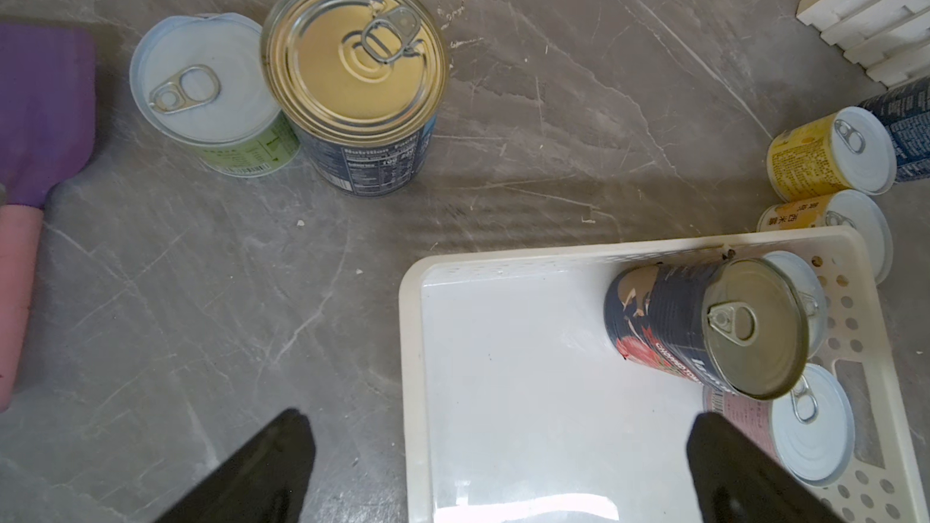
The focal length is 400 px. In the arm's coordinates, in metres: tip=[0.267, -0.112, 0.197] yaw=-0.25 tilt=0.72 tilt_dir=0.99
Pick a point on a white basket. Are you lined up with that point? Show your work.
White basket: at (548, 430)
Spot straight below the gripper: (418, 344)
Error right in the picture: about 0.095 m
Error up in the picture: about -0.059 m
Picture right, in the arm's axes = (cos(yaw), sin(yaw)) = (cos(-0.25), sin(-0.25)) = (0.969, -0.247)
Picture up, in the arm's axes = (-sin(yaw), cos(yaw)) = (0.247, 0.969)
Move = error right * picture right + error up * picture up = 0.095 * (0.969, -0.247) + (-0.059) * (0.247, 0.969) = (0.077, -0.081) m
Target = tip + move = (0.267, -0.112) + (0.077, -0.081) = (0.344, -0.193) m
Distance to move = sqrt(0.077^2 + (-0.081)^2) = 0.112 m
Lined up (within 0.02 m)? 0.112 >= 0.02, so no
